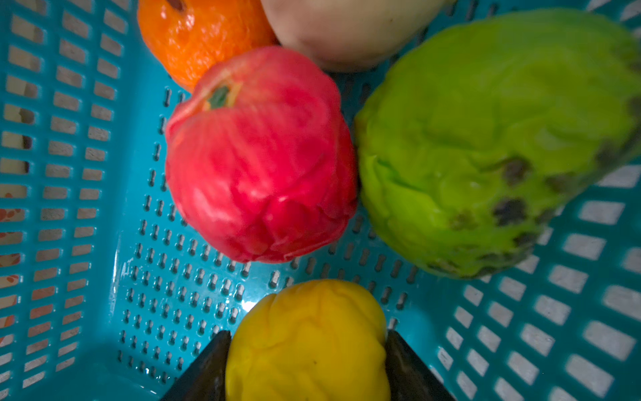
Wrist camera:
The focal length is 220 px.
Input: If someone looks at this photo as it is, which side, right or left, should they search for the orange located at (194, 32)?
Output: left
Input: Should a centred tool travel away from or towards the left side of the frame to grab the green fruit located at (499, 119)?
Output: away from
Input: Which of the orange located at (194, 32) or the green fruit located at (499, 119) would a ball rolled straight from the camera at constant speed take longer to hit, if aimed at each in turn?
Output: the orange
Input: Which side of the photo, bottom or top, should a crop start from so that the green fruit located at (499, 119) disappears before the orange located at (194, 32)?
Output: bottom
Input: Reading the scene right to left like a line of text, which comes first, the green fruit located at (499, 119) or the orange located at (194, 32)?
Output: the green fruit
